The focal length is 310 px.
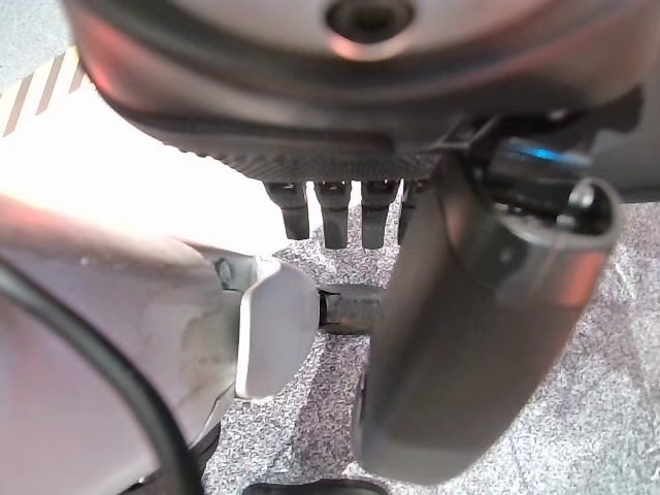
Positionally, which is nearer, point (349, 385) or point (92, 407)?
point (92, 407)

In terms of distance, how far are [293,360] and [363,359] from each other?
0.287m

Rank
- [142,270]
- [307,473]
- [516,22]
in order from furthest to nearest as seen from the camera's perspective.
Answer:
[307,473]
[142,270]
[516,22]

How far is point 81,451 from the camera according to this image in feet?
0.213

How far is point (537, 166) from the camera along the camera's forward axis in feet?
0.180

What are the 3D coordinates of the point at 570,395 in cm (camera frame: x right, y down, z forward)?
(30.3, 18.3, 42.3)

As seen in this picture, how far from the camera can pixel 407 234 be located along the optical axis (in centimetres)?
7.5

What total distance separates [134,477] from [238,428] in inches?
15.43

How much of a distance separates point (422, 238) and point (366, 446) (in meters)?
0.068

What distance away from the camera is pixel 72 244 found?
72mm

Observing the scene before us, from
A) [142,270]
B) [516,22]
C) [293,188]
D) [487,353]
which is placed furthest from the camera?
[293,188]

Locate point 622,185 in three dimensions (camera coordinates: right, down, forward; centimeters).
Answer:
(15.2, -4.1, 17.2)

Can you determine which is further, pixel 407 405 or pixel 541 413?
pixel 541 413

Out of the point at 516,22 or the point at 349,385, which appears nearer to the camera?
the point at 516,22

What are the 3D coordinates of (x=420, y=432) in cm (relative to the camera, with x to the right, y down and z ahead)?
(2.0, 4.6, 8.3)

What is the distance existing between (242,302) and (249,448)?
1.260 feet

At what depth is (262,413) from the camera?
0.425m

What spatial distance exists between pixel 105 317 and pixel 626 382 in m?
0.585

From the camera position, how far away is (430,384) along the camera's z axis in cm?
7.4

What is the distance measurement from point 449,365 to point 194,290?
3.21 inches

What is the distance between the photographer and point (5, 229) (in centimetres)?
6.1

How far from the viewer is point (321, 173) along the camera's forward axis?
78 mm

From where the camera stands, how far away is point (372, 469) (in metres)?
0.099
